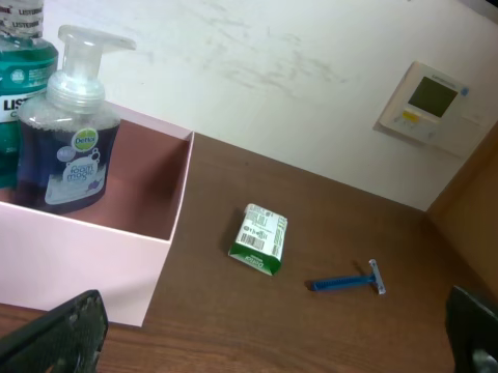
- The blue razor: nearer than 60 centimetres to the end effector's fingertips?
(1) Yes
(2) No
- 1
